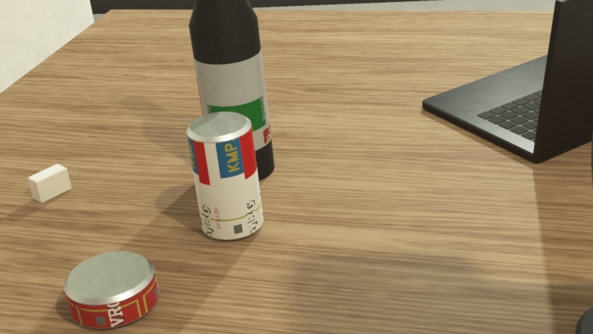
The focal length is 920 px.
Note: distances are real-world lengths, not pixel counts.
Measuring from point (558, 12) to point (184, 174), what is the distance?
1.522 feet

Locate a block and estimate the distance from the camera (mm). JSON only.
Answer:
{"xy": [49, 183], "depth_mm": 1066}

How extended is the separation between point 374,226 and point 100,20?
0.88 meters

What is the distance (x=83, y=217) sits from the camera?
3.377ft

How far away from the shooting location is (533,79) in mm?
1219

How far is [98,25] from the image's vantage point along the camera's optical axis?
5.336 ft

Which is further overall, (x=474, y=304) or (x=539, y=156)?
(x=539, y=156)

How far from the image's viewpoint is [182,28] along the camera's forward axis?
61.76 inches

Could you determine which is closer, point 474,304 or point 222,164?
point 474,304

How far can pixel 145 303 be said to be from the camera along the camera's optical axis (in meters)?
0.85

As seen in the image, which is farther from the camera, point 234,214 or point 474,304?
point 234,214

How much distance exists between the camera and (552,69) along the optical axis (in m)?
0.97

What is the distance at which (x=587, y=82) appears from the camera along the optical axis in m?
1.02

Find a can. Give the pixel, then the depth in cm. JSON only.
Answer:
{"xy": [111, 289], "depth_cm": 83.7}

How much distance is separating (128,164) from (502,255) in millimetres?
484

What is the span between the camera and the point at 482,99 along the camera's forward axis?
1.18 metres

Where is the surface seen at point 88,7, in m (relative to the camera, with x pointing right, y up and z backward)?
(-0.389, 0.298, -1.716)

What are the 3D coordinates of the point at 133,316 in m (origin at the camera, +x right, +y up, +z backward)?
(-0.150, -0.137, -0.841)

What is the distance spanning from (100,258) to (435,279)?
0.32 meters
